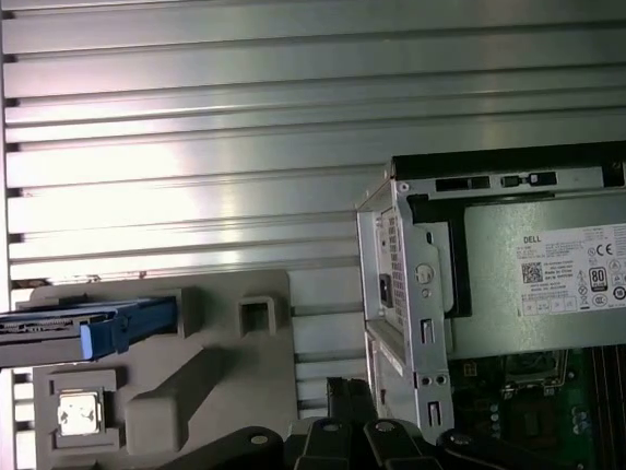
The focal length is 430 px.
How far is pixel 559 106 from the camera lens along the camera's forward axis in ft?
1.253

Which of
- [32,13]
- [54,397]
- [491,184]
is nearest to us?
[491,184]

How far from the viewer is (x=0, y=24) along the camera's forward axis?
38.1cm

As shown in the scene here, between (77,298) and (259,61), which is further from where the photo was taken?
(259,61)

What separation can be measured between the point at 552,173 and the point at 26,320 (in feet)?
0.900

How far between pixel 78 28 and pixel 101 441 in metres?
0.352

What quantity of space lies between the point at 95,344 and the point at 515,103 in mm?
376

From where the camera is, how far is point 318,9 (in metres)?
0.385

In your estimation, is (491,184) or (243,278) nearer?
(491,184)

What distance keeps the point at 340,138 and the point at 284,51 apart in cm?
9.2

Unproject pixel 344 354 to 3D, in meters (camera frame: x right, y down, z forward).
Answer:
(0.027, 0.102, 0.370)

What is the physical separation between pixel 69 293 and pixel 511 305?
34.0 centimetres

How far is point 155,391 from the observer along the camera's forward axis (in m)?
0.238

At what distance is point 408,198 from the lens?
0.207 m

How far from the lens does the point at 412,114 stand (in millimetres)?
381

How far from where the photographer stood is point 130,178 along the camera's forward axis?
377 mm

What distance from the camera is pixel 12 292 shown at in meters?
0.371

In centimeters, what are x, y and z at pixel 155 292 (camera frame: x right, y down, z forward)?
(-13.2, 4.8, 36.5)

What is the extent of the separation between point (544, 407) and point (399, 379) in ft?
0.622

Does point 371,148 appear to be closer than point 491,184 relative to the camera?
No

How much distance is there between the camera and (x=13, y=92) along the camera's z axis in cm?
37.8

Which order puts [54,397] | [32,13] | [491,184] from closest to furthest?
[491,184] → [54,397] → [32,13]

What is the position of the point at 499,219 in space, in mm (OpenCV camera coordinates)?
(95, -8, 216)
